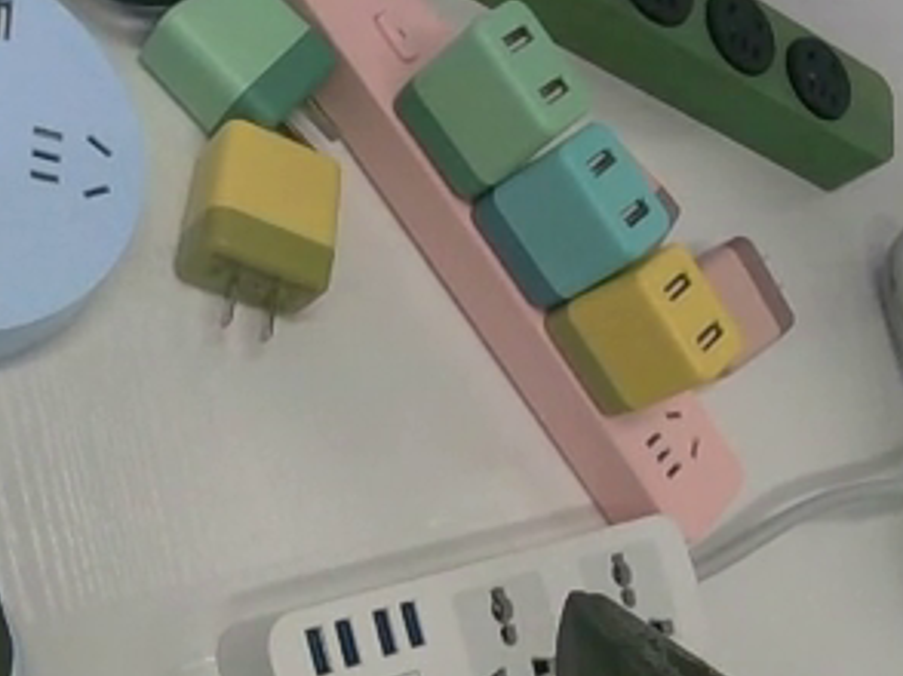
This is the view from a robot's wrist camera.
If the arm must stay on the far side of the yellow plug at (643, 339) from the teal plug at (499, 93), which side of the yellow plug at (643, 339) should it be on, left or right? right
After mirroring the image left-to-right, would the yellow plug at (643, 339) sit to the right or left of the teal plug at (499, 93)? left
